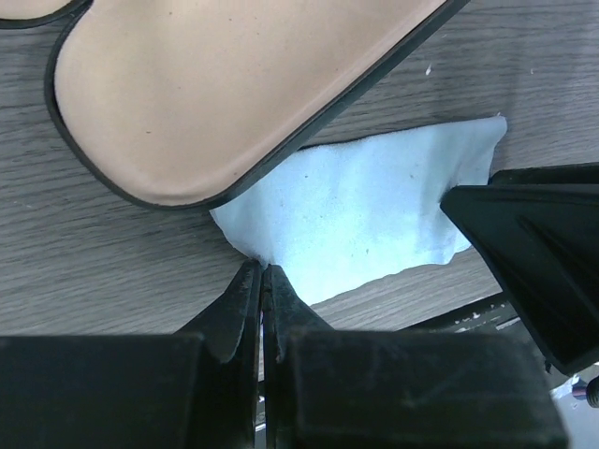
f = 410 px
estimated depth of the point at column 232, row 228	0.140 m
the point at column 439, row 194 depth	0.186 m
camera depth of the point at column 1, row 34	0.093 m
distance to the point at column 396, row 146 minus distance to the point at column 90, row 104	0.069 m
